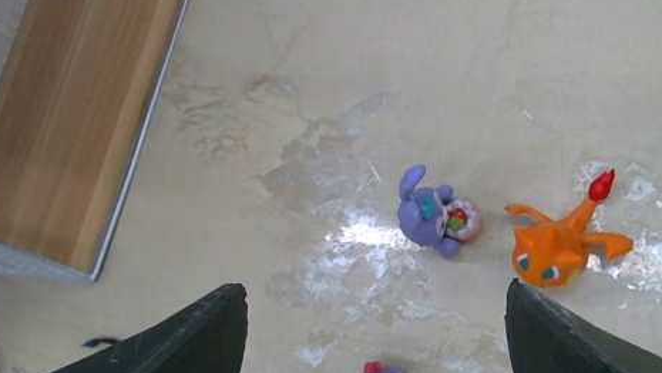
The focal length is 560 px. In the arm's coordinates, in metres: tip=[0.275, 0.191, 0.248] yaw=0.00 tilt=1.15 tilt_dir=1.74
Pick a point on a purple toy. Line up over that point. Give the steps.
Purple toy: pixel (439, 219)
Going straight down, the gripper lands at: (501, 337)
Gap right in the picture: about -0.027 m
Gap up in the picture: about 0.069 m
Picture right, in the arm's axes = (cos(yaw), sin(yaw)) = (cos(0.00), sin(0.00)) = (1.000, 0.000)
Picture up, in the arm's axes = (-sin(yaw), cos(yaw)) = (0.000, 1.000)
Move = gap right * picture right + gap up * picture up = -0.027 * (1.000, 0.000) + 0.069 * (0.000, 1.000) = (-0.027, 0.069) m
Target = tip + move = (0.275, 0.191) + (-0.027, 0.069) = (0.248, 0.260) m
Length of the move = sqrt((-0.027)^2 + 0.069^2) = 0.074 m
Lined up before moving (within 0.02 m)? 0.074 >= 0.02, so no
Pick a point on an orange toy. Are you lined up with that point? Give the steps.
Orange toy: pixel (553, 248)
Going straight down, the gripper lands at: (501, 337)
Gap right in the picture: about 0.038 m
Gap up in the picture: about 0.044 m
Picture right, in the arm's axes = (cos(yaw), sin(yaw)) = (cos(0.00), sin(0.00)) = (1.000, 0.000)
Picture up, in the arm's axes = (-sin(yaw), cos(yaw)) = (0.000, 1.000)
Move = gap right * picture right + gap up * picture up = 0.038 * (1.000, 0.000) + 0.044 * (0.000, 1.000) = (0.038, 0.044) m
Target = tip + move = (0.275, 0.191) + (0.038, 0.044) = (0.313, 0.235) m
Length of the move = sqrt(0.038^2 + 0.044^2) = 0.058 m
Lined up (within 0.02 m)? 0.058 >= 0.02, so no
